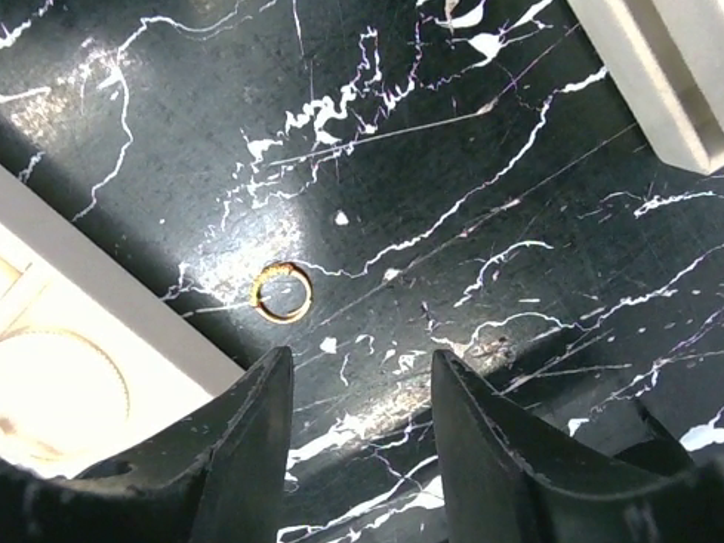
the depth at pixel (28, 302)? Approx. 205 millimetres
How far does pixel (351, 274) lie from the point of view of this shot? Approx. 211 millimetres
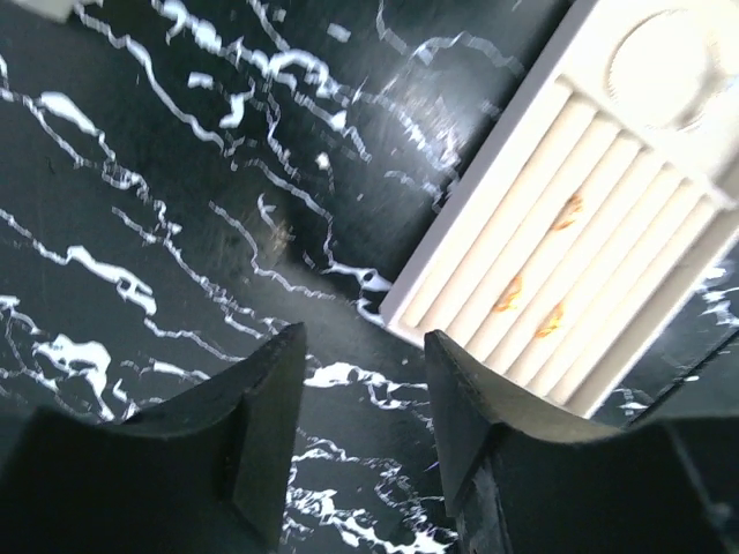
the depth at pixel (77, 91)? Approx. 209 millimetres
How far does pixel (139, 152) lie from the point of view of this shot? Approx. 219 millimetres
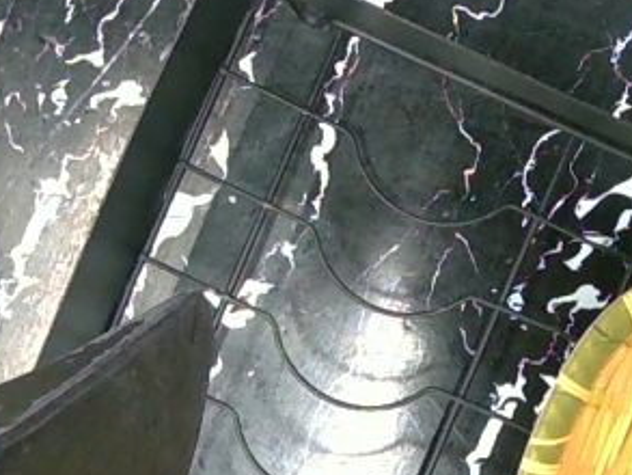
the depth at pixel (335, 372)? Approx. 327 millimetres
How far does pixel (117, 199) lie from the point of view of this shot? Approx. 291 millimetres
